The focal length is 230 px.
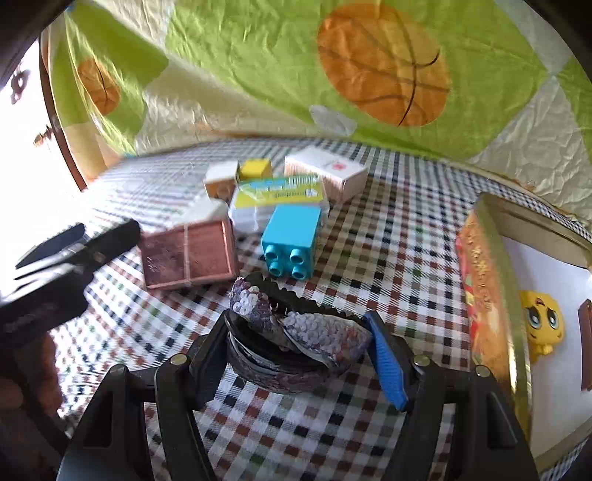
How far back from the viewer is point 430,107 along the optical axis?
0.625 feet

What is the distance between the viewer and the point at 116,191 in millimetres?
283

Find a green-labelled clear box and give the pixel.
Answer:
(278, 199)

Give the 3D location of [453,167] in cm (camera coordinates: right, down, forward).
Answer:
(22.1, -12.5, 25.3)

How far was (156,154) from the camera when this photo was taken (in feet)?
1.171

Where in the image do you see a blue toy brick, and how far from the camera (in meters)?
(292,241), 0.136 meters

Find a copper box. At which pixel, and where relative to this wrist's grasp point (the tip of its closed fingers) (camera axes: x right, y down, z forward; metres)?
(188, 255), offset (-0.075, -0.036, 0.012)

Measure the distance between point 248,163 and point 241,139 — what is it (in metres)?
0.150

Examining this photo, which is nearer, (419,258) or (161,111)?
(419,258)

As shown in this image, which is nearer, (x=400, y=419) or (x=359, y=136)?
(x=400, y=419)

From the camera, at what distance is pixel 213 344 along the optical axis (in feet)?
0.268

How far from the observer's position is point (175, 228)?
5.63 inches

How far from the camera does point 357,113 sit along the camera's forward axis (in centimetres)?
23.4

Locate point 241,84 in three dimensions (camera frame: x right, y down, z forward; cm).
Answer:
(-7.8, -23.5, 24.3)

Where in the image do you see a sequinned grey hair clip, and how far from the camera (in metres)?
(296, 333), 0.087 metres

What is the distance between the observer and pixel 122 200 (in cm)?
25.6

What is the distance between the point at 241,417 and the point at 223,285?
0.295ft

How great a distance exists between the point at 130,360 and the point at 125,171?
39.5 centimetres

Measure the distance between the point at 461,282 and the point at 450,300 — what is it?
23 mm

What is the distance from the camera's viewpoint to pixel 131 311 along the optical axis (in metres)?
0.140

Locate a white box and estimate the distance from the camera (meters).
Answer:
(326,173), 0.197 meters

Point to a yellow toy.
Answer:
(542, 322)
